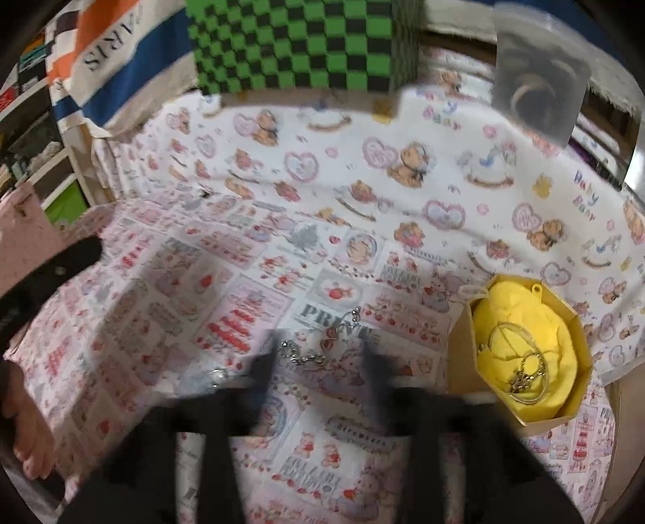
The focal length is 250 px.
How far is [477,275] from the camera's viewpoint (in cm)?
20.1

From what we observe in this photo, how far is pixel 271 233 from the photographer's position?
24.1 cm

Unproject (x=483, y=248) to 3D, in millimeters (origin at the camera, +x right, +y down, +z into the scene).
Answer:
(144, -21, 184)

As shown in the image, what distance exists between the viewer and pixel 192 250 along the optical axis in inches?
8.92

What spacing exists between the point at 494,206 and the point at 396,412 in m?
0.17

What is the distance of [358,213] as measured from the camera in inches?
8.90

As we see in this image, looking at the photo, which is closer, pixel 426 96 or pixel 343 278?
pixel 426 96

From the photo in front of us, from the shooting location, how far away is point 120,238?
26.2 centimetres

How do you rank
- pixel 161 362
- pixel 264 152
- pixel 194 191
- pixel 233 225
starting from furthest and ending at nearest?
pixel 194 191 > pixel 233 225 > pixel 264 152 > pixel 161 362

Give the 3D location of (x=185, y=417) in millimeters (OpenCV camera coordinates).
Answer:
(-45, 49, 63)

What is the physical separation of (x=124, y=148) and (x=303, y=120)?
44.0 centimetres

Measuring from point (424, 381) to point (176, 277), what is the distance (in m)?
0.22

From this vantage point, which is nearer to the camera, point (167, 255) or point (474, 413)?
point (474, 413)

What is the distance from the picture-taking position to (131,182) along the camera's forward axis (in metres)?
0.39

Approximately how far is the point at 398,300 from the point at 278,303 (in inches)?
3.72

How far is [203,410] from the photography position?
6.5 centimetres

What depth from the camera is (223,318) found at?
0.18 m

